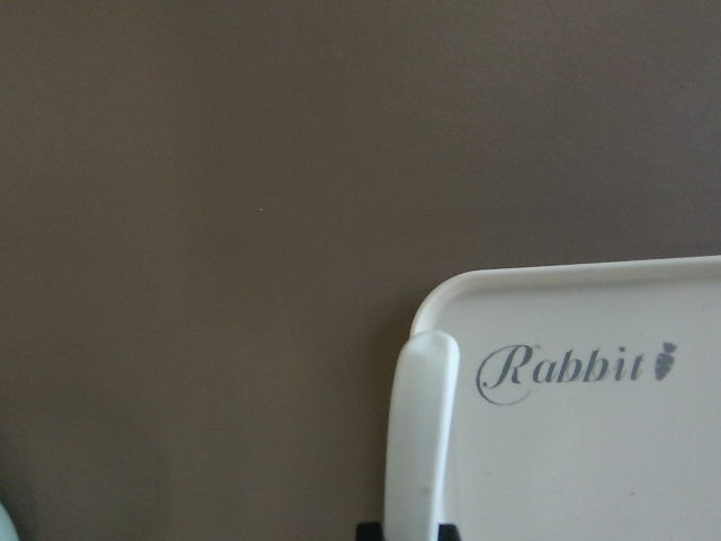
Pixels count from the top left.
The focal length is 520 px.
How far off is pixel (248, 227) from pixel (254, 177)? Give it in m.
0.026 m
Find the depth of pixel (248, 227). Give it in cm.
26.9 cm
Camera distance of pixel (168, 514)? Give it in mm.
272 mm
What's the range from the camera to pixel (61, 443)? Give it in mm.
284 mm
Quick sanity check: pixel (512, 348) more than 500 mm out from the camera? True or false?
False
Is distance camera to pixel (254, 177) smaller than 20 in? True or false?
True
